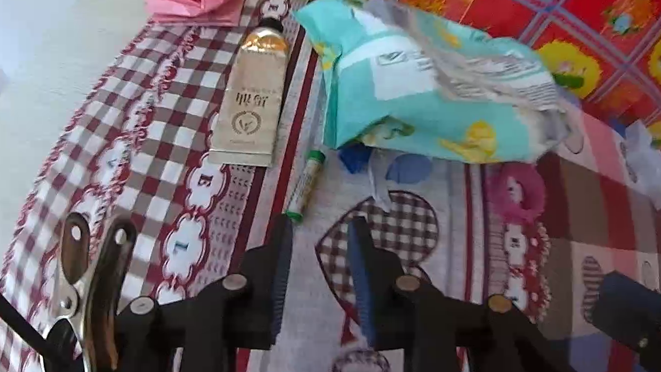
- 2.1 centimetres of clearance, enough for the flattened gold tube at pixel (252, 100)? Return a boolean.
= false
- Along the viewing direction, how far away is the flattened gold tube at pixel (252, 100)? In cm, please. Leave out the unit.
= 18.2
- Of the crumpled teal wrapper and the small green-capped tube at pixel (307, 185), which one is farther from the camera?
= small green-capped tube
